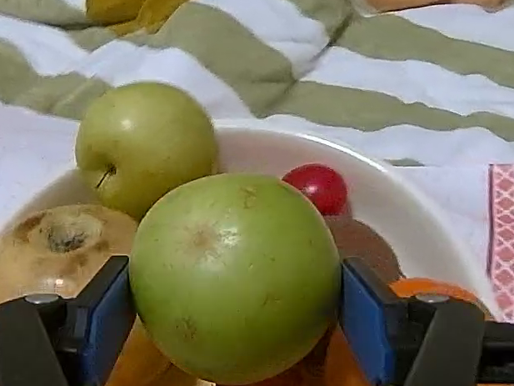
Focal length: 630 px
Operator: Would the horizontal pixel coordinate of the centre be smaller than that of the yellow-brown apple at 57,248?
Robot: no
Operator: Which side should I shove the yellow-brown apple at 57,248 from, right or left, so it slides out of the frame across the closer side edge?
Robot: right
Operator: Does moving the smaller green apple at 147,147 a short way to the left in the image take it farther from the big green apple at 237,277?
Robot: yes
